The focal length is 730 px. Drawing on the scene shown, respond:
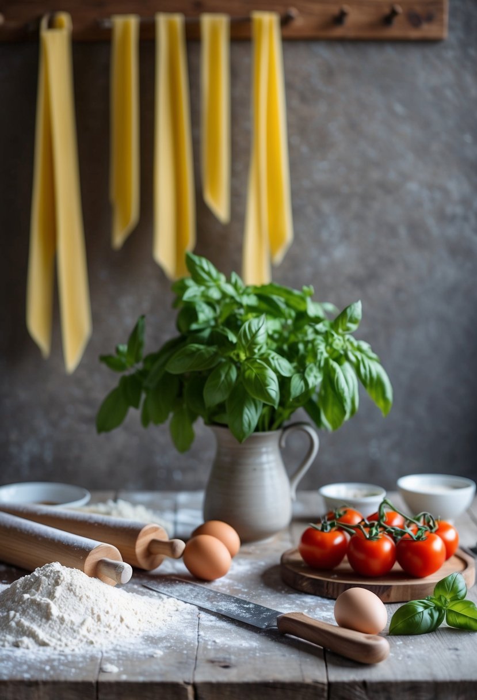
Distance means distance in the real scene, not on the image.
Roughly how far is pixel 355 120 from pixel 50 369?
3.25 ft

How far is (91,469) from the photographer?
1893 millimetres

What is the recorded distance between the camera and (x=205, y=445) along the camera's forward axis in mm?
1887

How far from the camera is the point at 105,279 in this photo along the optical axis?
1.85 meters

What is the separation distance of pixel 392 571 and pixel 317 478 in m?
0.75

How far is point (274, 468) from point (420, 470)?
0.71m

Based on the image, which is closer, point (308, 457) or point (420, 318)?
point (308, 457)

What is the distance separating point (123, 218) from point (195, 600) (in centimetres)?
96

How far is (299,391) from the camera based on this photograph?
1200 millimetres

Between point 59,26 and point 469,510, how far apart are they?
146cm

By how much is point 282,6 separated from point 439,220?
0.65 meters

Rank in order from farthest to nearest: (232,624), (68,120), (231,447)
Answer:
1. (68,120)
2. (231,447)
3. (232,624)

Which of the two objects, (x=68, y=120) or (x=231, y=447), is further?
(x=68, y=120)

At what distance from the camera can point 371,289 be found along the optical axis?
1.86 meters

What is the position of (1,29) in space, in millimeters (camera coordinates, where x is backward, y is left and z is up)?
(-1758, 570, 770)

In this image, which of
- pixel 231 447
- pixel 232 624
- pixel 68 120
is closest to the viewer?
pixel 232 624

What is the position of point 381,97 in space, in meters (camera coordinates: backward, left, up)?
(-1.82, -0.36, 0.63)

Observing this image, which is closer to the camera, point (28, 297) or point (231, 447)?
point (231, 447)

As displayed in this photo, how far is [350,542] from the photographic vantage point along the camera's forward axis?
44.2 inches

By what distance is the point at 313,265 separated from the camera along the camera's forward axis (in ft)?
6.08

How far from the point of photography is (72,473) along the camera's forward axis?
1.89m

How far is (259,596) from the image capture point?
3.66 feet

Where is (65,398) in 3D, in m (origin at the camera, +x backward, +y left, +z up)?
(-1.88, 0.44, -0.12)
